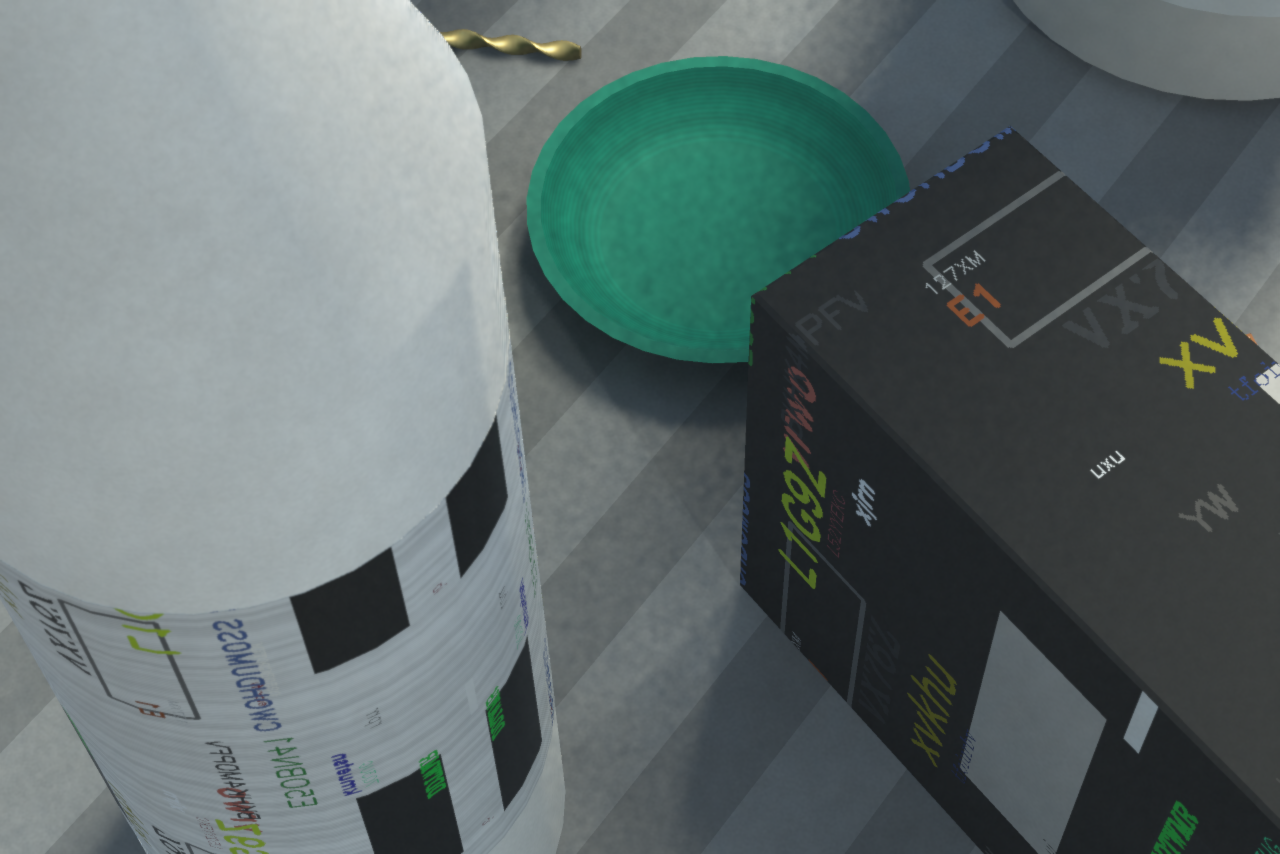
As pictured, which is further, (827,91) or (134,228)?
(827,91)

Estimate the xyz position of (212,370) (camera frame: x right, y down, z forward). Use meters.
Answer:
(-0.044, -0.006, 0.230)

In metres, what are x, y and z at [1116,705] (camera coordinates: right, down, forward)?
(0.069, 0.041, 0.323)

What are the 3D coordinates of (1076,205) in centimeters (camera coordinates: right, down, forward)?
(7.0, -3.6, 35.8)

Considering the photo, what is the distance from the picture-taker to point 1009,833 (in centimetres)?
38.7

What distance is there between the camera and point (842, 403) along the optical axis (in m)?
0.345

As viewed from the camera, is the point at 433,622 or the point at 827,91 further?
the point at 827,91

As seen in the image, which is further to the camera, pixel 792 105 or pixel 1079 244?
pixel 792 105

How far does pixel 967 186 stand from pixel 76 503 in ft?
0.560

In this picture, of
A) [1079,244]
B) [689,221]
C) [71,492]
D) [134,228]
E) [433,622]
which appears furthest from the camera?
[689,221]

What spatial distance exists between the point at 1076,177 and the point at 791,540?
5.34 inches

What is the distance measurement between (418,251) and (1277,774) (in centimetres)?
14.6

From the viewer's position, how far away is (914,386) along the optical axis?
34.0cm

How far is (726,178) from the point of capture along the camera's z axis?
48.3cm

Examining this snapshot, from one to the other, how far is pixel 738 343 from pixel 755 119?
0.060m

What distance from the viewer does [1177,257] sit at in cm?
47.4

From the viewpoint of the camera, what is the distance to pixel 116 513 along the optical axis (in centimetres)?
24.5

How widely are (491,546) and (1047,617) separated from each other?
0.086 meters

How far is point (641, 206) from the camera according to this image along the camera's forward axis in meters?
0.479

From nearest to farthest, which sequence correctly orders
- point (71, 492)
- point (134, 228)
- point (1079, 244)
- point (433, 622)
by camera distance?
point (134, 228)
point (71, 492)
point (433, 622)
point (1079, 244)

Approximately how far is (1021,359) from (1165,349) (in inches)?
0.88

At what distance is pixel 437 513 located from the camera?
0.273 metres

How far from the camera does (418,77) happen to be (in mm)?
242
